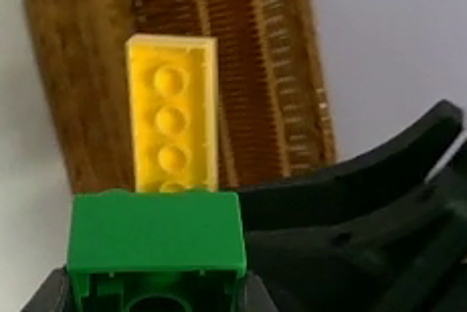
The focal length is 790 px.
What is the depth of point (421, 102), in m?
0.774
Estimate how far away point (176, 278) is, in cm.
14.0
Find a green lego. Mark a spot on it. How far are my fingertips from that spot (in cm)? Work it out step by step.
Where the fingertips would meet: pixel (160, 283), depth: about 14.9 cm
Green lego: pixel (156, 260), depth: about 13.2 cm
Forward = object depth - fingertip depth = 13.2 - 14.9 = -1.7 cm
Right of the fingertips: about 0.0 cm
Down from the fingertips: about -0.6 cm
Distance = sqrt(forward^2 + right^2 + down^2) = sqrt((-1.7)^2 + 0.0^2 + (-0.6)^2) = 1.8 cm
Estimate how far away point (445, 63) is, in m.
0.752
